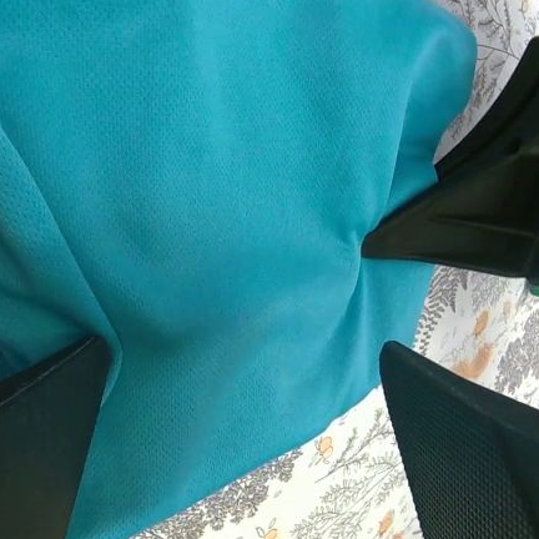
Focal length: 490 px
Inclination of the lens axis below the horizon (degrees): 46°
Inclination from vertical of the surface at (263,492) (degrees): 90°
